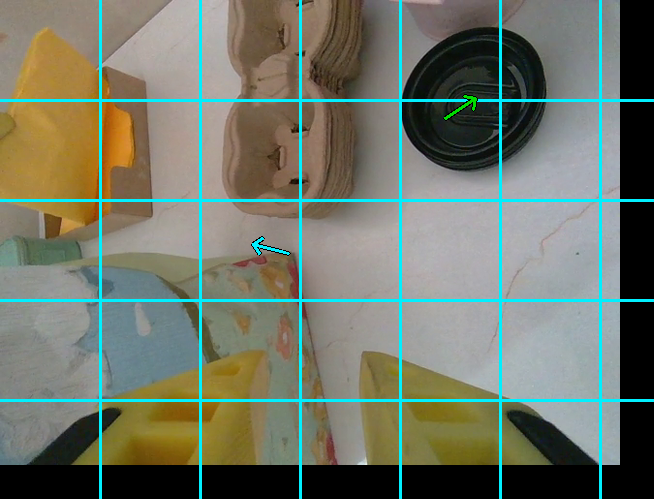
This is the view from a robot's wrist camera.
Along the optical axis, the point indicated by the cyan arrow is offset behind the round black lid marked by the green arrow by 15 cm.
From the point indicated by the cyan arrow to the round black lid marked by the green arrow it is 25 cm.
